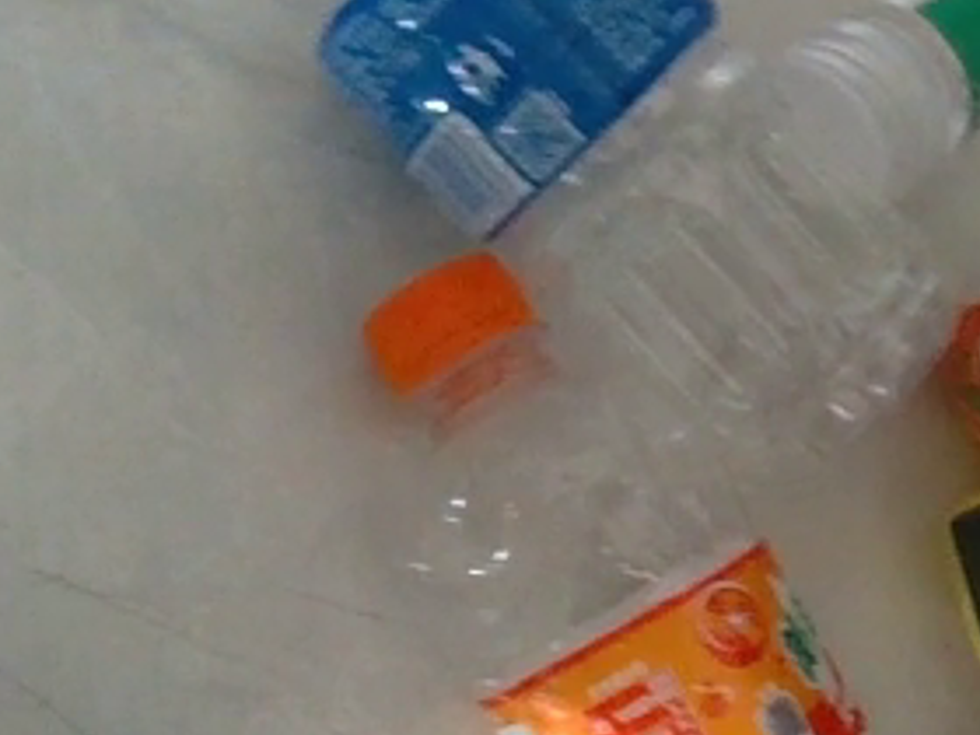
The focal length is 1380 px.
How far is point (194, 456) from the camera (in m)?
0.25
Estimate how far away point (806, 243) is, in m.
0.25
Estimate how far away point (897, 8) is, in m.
0.29
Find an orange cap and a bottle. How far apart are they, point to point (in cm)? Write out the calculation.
Orange cap: at (446, 313), depth ≈ 24.5 cm
Bottle: at (631, 638), depth ≈ 22.8 cm
Difference across the image ≈ 6.5 cm
Depth difference = 24.5 - 22.8 = 1.7 cm
Straight-line distance = √(difference across the image² + depth difference²) = √(6.5² + 1.7²) = 6.7 cm
